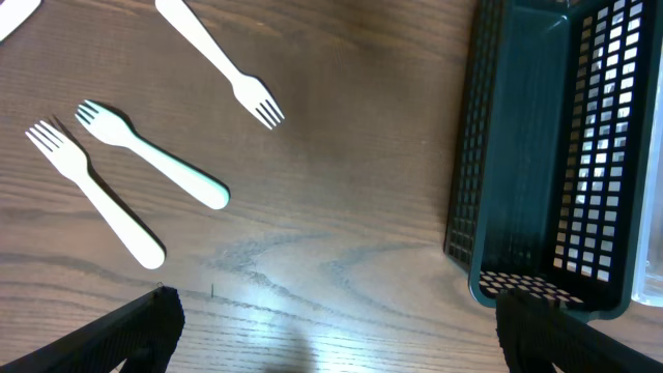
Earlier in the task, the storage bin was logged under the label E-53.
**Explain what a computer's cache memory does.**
Cache memory keeps frequently used data close to the processor so it can be reached faster than from main memory.

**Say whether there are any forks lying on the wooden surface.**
Yes, there are forks lying on the wooden surface.

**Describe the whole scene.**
Pale plastic forks are scattered over the left side of a brown wood-grain surface, with part of another pale item at the top left corner. A dark, slatted basket stands on the right beside a pale container that is partly out of view. Two dark gripper fingers show at the bottom corners.

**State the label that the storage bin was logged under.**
E-53

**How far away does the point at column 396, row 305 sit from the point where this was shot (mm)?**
The estimated depth of the point at column 396, row 305 from the camera is 327 millimetres.

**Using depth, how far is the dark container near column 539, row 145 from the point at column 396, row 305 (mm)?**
The estimated distance from the point at column 396, row 305 to the dark container near column 539, row 145 is 215 millimetres.

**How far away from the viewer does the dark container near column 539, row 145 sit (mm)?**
From where the picture was taken, the dark container near column 539, row 145 is about 337 millimetres away.

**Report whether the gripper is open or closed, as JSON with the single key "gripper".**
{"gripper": "open"}

